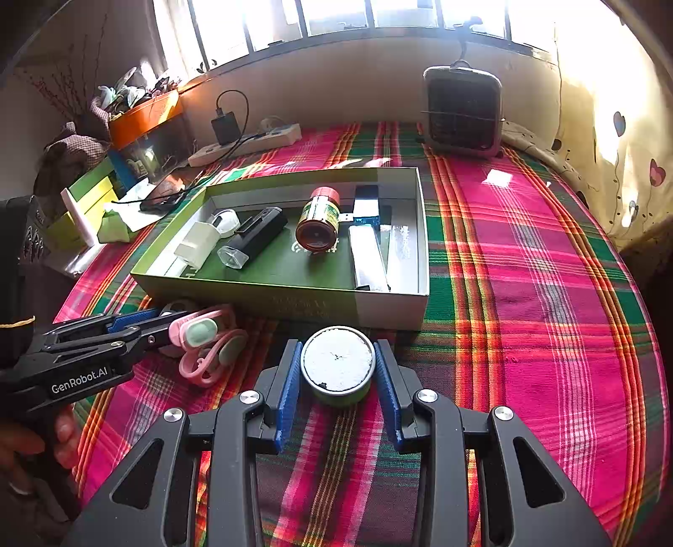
Looking at this photo, what's the depth of the green cardboard box at 392,307? (Unit: inches) Digits only.
5.3
How far does the camera sit from the round green tin at 337,366? (Unit: inches) Digits only.
4.2
Does the small fan heater at 462,111 or the black flashlight at 255,235 sit farther from the camera?
small fan heater
What's the z-distance of the power strip at 248,144 from the camera? (Unit: inches) Digits only.
17.2
Which object has the greater depth, the silver stick at 367,256 or the white charger at 197,247?
white charger
Relative to the camera, is the spot at pixel 409,188 nearer than the spot at pixel 552,274? Yes or no?
no
